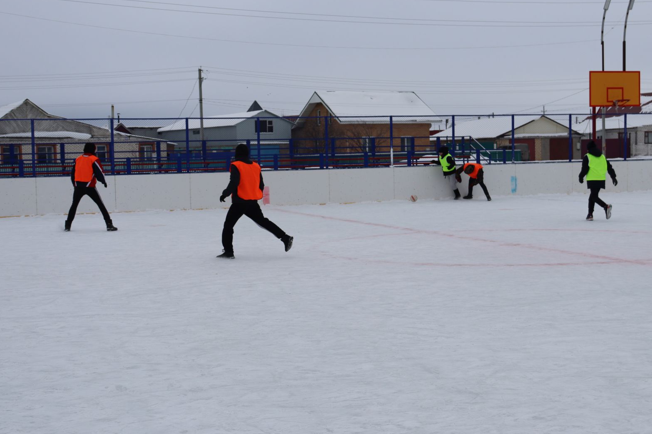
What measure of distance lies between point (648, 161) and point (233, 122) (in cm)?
4639

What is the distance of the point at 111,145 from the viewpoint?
21.9 meters

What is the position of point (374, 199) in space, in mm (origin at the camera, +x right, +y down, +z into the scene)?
(1402, -505, 23858)

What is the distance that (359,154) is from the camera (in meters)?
25.9

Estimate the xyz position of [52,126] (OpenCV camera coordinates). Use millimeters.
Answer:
(-17270, -5752, 52299)

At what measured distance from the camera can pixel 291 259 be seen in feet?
35.7

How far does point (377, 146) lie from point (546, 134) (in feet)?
152

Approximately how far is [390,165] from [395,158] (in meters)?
0.71

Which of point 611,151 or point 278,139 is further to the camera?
point 611,151

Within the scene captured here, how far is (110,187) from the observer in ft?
70.0

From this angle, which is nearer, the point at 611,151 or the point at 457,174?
the point at 457,174

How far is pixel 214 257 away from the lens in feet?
36.9

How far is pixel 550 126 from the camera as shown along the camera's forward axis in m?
71.5

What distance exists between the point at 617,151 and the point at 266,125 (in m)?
34.5

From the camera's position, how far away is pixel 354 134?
42.5 meters

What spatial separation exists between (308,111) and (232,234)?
57.0 metres

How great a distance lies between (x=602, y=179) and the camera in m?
15.5

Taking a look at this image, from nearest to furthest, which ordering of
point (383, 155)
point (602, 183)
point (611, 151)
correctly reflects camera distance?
point (602, 183) < point (383, 155) < point (611, 151)

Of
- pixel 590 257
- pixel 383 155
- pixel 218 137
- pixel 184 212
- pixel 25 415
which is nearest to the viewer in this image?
pixel 25 415

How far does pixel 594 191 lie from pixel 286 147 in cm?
1279

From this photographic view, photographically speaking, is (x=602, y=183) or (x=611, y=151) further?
(x=611, y=151)

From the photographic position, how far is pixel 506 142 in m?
62.8

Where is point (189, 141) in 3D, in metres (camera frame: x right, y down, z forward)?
(-3.86, -2.15, 23.45)
